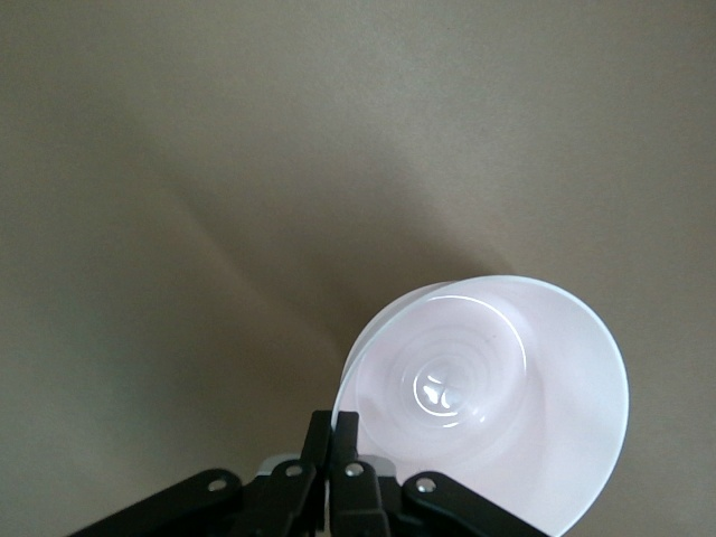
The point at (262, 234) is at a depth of 0.260 m.
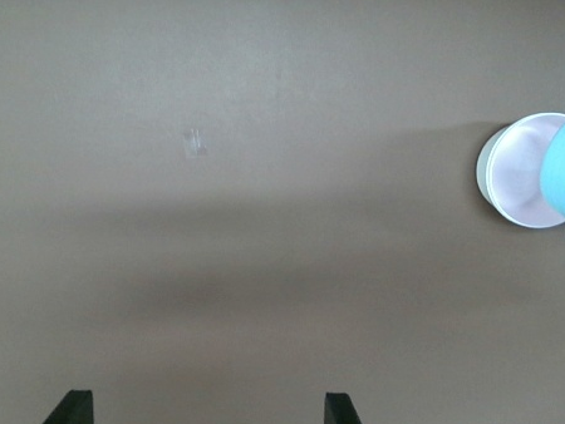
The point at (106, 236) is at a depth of 0.530 m.
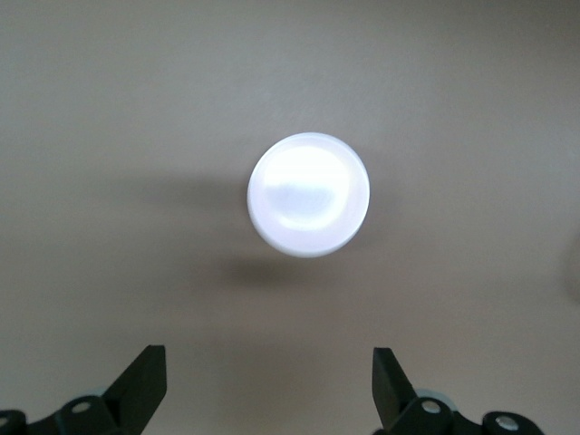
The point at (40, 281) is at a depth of 0.385 m.
